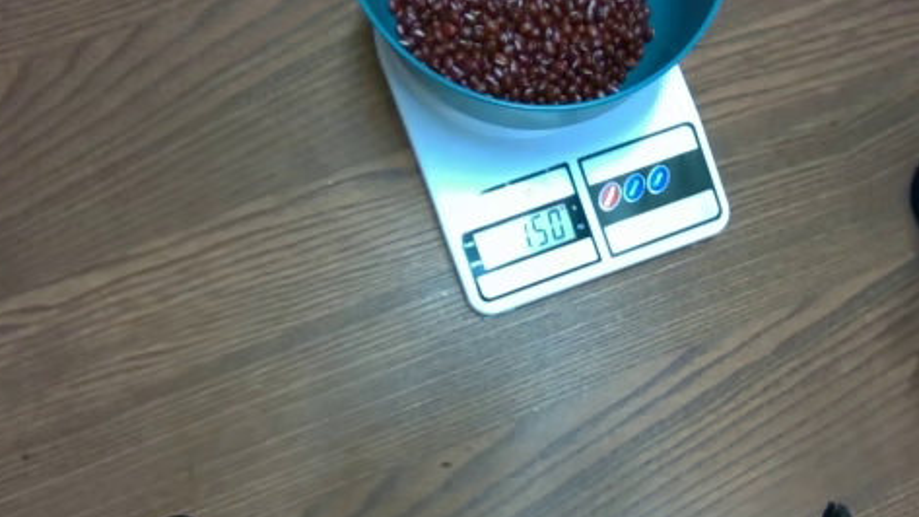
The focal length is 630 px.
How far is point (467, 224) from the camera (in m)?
0.332
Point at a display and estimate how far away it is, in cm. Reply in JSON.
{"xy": [539, 232], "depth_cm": 33.6}
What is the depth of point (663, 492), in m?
0.345
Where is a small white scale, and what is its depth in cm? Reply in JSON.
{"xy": [574, 201], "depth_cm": 33.8}
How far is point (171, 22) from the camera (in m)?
0.348
